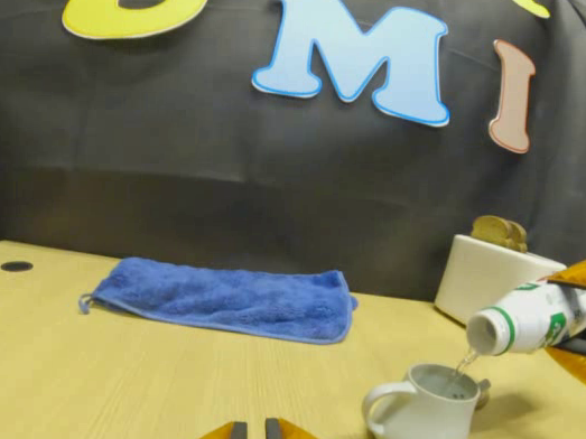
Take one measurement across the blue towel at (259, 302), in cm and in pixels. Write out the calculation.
Real size: about 37.3 cm
Endpoints: (92, 292), (353, 309)
Size in pixels = sqrt((353 - 92)^2 + (309 - 292)^2) = 262 px
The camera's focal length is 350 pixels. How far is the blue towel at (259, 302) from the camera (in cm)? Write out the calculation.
Distance = focal length * real size / size in pixels = 350 * 37.3 / 262 = 49.8 cm
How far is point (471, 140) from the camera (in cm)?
60.4
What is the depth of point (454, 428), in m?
0.218
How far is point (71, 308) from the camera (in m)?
0.427
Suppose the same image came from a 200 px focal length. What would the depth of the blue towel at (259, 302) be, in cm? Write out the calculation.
Distance = focal length * real size / size in pixels = 200 * 37.3 / 262 = 28.5 cm
